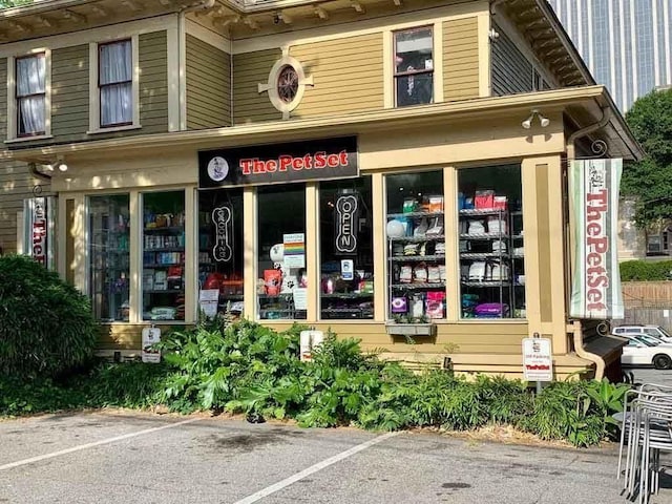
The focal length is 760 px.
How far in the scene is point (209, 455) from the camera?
27.8 feet

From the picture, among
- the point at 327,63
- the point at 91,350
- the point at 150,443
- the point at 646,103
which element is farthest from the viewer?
the point at 646,103

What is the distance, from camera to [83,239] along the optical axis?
45.6 feet

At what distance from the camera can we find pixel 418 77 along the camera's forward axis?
14.6 m

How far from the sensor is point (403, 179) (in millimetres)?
11695

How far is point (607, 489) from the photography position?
23.0 feet

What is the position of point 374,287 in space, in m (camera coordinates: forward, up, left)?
(11.70, -0.54, -0.59)

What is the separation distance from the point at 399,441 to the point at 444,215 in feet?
12.2

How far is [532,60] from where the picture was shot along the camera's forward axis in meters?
17.1

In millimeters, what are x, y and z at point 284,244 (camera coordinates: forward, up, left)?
(12500, 130, 858)

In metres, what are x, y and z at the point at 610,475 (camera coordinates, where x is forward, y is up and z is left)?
(7.54, -2.22, -2.73)

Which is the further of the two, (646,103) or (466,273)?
(646,103)

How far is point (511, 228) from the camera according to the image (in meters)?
11.0

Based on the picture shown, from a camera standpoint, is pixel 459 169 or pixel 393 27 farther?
pixel 393 27

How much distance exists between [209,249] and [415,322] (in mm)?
3978

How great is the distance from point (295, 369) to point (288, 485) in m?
3.70

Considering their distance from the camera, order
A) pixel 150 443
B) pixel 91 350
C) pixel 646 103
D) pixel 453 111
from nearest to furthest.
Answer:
1. pixel 150 443
2. pixel 453 111
3. pixel 91 350
4. pixel 646 103

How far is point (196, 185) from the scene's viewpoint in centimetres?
1302

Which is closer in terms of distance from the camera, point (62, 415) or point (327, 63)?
point (62, 415)

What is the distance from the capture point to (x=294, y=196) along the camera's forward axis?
1241cm

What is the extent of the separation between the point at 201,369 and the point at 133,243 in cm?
325

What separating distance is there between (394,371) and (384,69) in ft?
21.8

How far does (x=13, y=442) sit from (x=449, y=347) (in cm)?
596
